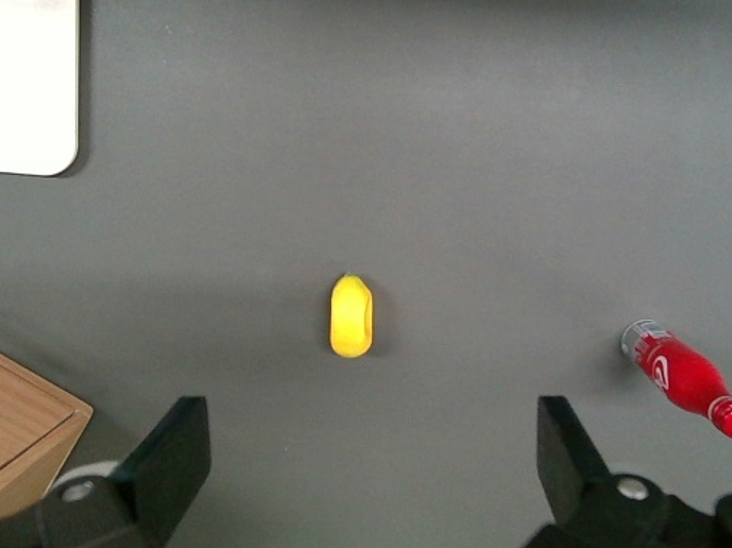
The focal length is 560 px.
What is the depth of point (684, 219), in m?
0.598
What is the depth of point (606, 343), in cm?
61.5
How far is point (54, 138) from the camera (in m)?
0.583
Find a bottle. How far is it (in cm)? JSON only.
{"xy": [692, 382], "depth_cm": 48.5}
